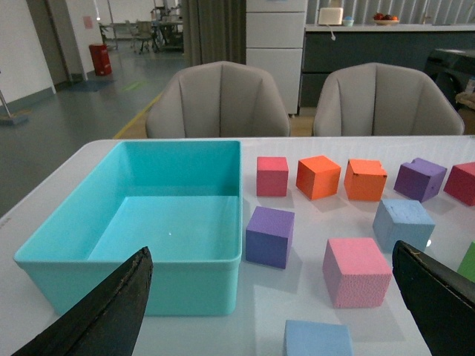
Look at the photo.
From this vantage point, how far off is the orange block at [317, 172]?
53.9 cm.
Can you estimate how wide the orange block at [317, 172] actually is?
8.0 cm.
